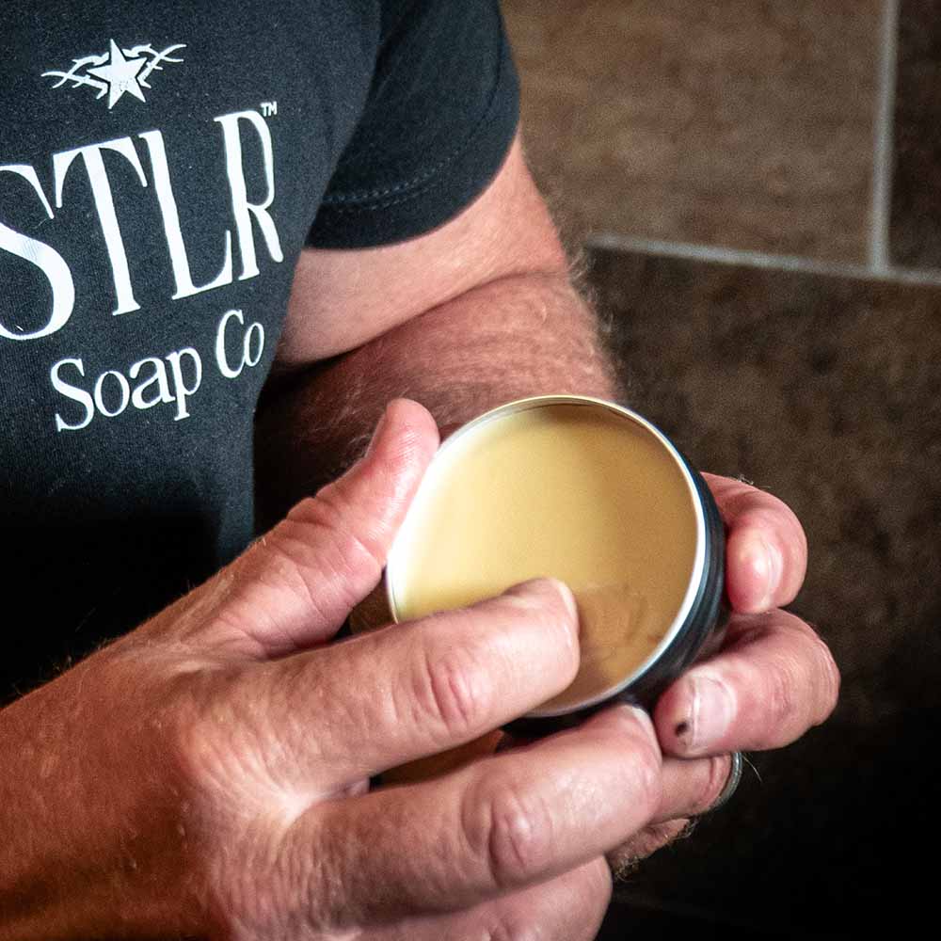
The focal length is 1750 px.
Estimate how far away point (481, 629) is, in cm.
33.1
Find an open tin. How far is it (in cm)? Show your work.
Position in the image: (575, 536)
Endpoints: (434, 460), (722, 627)
Span in pixels = √((722 - 434)² + (627 - 460)²) = 333 px
Actual span ≈ 7.0 cm
Distance from the camera = focal length × actual span / span in pixels = 1750 × 7.0 / 333 = 36.8 cm
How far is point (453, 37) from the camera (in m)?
0.52
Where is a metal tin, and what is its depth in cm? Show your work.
Position in the image: (696, 596)
Endpoints: (479, 418), (691, 661)
Span in pixels = √((691 - 479)² + (661 - 418)²) = 322 px
Actual span ≈ 6.4 cm
Distance from the camera = focal length × actual span / span in pixels = 1750 × 6.4 / 322 = 34.8 cm
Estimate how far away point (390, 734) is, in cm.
32.8
